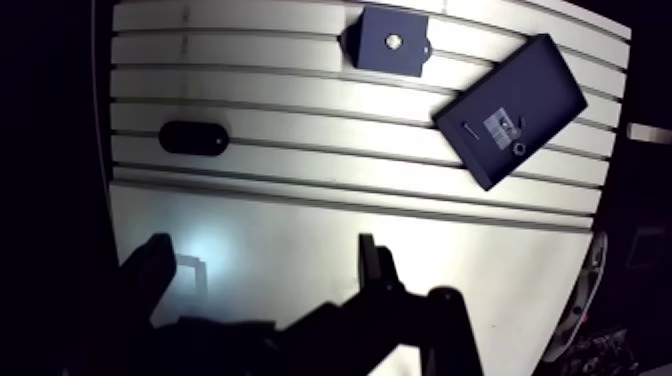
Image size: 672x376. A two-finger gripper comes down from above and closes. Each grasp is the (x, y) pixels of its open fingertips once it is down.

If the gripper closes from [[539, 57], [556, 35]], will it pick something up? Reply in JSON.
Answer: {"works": true}

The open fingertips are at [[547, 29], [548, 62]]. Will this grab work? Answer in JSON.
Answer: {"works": false, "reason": "off_balance"}

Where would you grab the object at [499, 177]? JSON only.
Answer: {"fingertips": [[486, 54], [505, 85]]}

